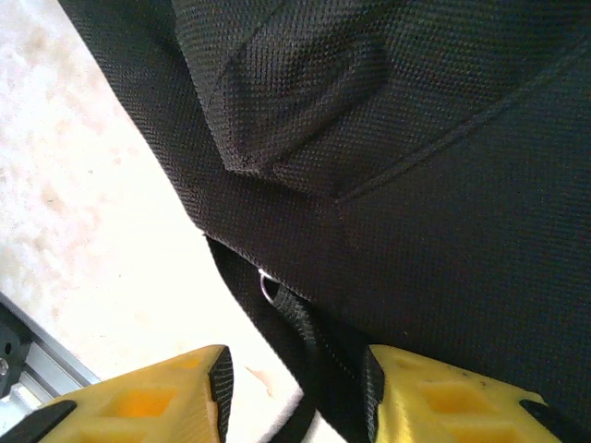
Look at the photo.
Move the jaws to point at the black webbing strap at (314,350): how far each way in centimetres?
0.4 centimeters right / 0.1 centimeters up
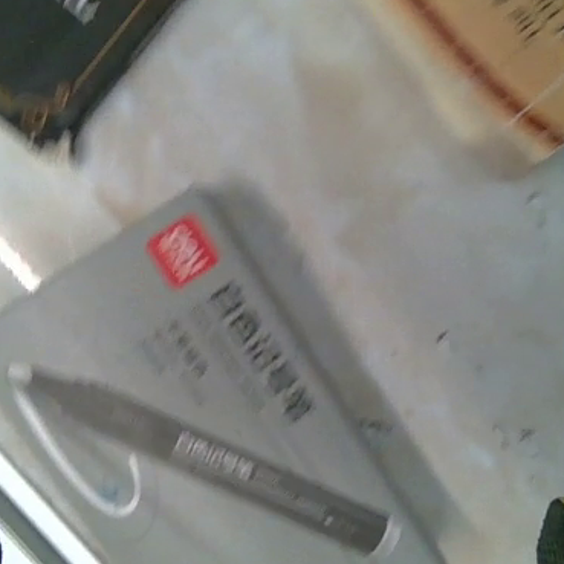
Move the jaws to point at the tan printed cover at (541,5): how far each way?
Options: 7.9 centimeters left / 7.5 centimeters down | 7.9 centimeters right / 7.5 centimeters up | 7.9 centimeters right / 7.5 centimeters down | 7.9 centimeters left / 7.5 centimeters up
7.9 centimeters right / 7.5 centimeters up
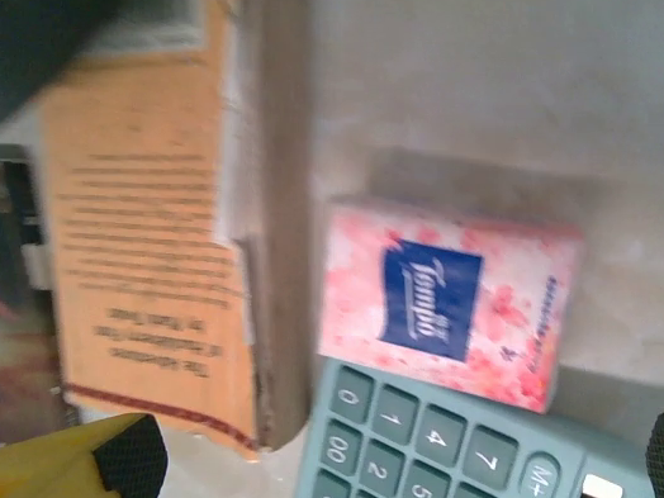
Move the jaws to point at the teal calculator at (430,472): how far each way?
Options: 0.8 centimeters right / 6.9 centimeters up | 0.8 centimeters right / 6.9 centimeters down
0.8 centimeters right / 6.9 centimeters down
